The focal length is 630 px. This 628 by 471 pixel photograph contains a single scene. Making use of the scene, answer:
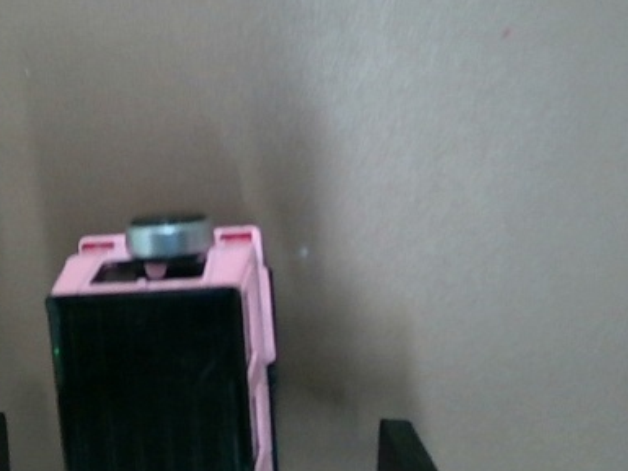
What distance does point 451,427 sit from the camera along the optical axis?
20.0 centimetres

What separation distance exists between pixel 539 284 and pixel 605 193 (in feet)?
0.107

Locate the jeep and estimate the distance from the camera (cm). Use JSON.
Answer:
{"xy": [162, 422], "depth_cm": 13.5}

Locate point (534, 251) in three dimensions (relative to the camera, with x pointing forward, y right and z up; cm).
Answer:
(19.4, 6.4, -0.4)

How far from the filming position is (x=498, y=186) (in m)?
0.190

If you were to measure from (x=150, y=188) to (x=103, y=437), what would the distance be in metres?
0.075

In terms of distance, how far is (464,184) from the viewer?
189 millimetres

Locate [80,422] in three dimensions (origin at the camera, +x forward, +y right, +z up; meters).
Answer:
(0.134, -0.051, -0.041)

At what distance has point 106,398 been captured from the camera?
0.438 feet

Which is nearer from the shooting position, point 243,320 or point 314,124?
point 243,320

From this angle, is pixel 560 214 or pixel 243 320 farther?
pixel 560 214

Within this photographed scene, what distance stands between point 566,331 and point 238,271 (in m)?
0.110

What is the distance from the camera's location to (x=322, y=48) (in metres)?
0.180

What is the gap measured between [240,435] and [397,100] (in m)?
0.103

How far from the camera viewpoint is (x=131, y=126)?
0.178m

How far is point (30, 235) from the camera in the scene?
0.592ft

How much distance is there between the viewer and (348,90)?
0.597 ft

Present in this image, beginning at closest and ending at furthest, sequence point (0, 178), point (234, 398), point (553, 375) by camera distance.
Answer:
point (234, 398) < point (0, 178) < point (553, 375)
